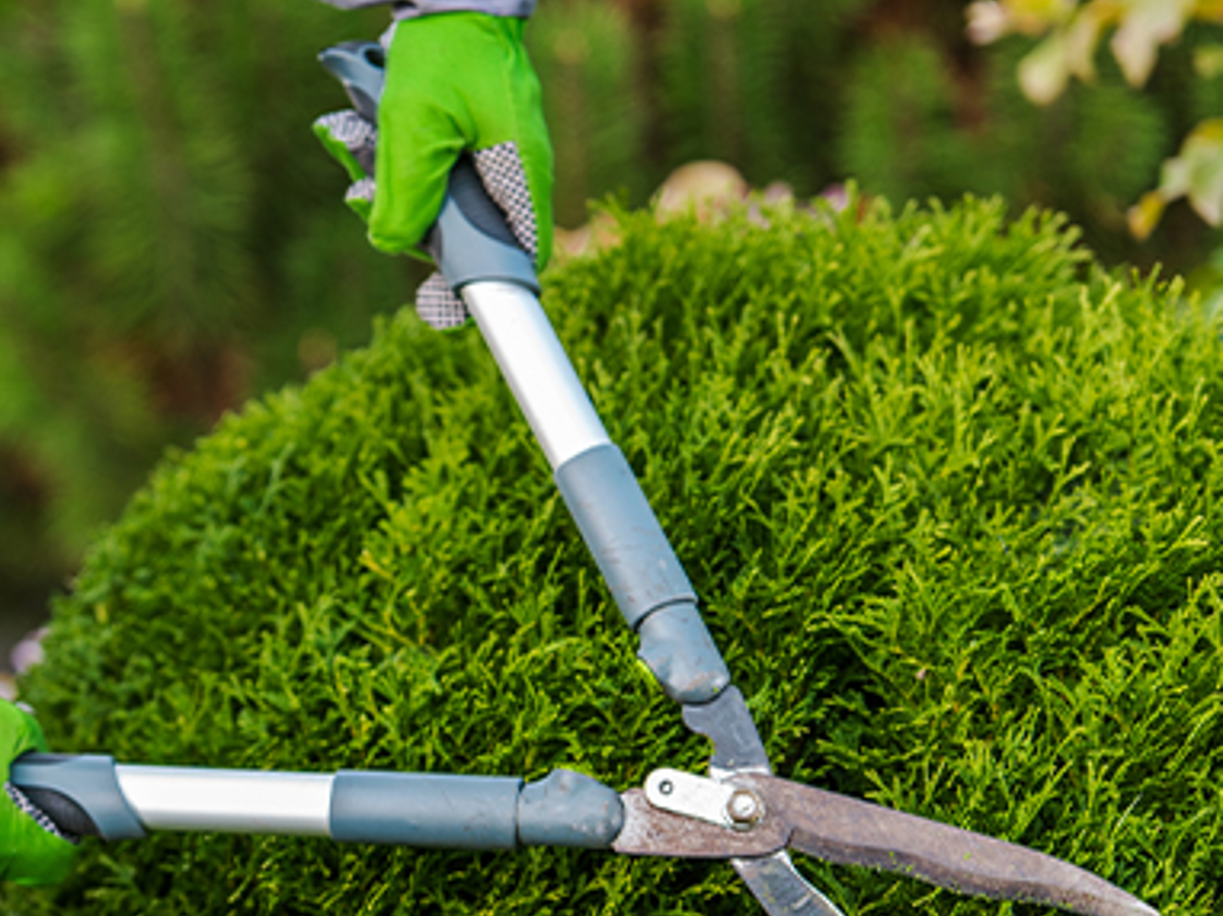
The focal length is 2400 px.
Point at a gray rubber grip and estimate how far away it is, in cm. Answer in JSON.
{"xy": [641, 574], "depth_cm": 110.6}
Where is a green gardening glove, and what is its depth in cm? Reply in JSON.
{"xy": [443, 126], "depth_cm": 125.9}
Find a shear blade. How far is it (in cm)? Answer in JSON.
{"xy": [939, 853], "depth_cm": 104.4}
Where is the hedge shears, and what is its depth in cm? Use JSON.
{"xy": [677, 667], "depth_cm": 108.3}
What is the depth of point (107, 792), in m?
1.161
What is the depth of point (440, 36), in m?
1.288
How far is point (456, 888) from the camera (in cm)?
115.3
